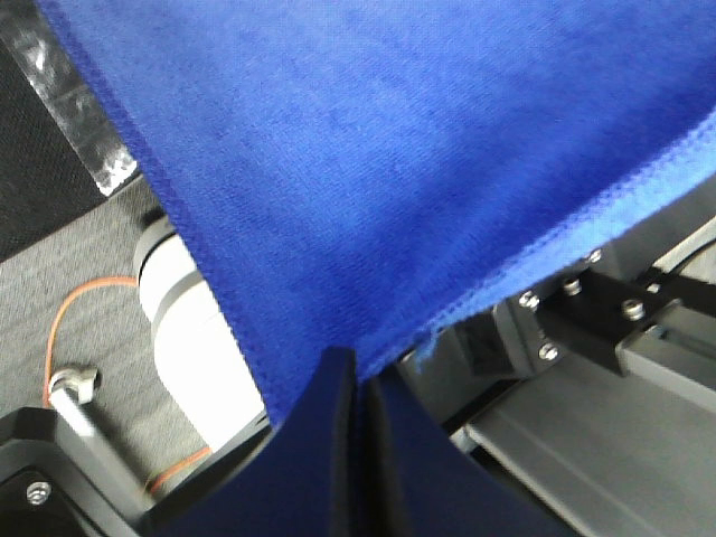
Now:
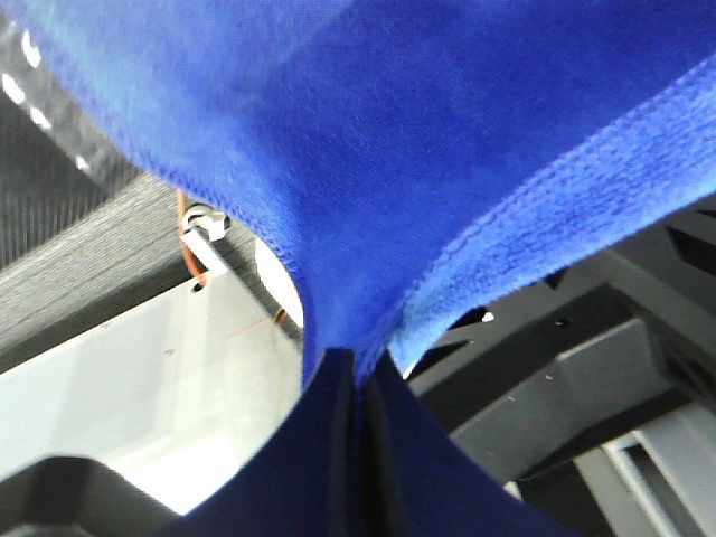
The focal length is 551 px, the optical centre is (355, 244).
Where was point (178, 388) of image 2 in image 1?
out of view
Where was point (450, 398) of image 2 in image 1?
hidden
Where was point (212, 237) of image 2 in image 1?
[81, 399]
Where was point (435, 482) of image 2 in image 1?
on the gripper
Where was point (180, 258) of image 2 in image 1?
hidden
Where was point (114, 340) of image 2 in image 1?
out of view
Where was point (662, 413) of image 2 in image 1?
[483, 408]
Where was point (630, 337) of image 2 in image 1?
[448, 342]
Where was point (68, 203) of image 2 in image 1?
[81, 200]
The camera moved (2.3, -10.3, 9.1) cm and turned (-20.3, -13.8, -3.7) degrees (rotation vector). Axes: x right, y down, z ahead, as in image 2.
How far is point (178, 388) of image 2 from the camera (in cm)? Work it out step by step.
Match in image 1: out of view, so can't triangulate
Depth by eye ≈ 75.0 cm
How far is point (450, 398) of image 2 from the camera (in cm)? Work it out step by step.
Match in image 1: hidden, so can't triangulate
Depth by eye ≈ 26.8 cm
